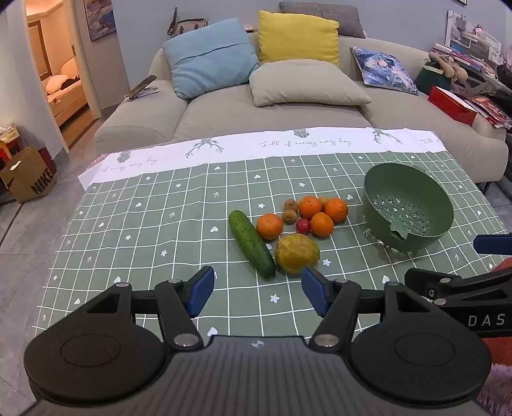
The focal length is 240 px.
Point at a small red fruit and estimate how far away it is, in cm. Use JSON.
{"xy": [303, 226], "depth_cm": 41.2}
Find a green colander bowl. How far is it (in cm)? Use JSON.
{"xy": [408, 210], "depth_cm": 44.4}
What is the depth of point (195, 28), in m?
1.024
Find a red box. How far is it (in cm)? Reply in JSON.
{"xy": [440, 97], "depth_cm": 82.8}
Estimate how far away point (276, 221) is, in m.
0.404
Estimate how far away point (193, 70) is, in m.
0.937
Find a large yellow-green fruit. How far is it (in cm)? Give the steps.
Pixel: (296, 250)
Opposite edges: (278, 263), (313, 241)
Size in pixels = sqrt((313 - 278)^2 + (263 - 241)^2) = 41 px
Physical size: about 6.1 cm
Distance = focal length * physical size / size in pixels = 240 * 6.1 / 41 = 35.7 cm
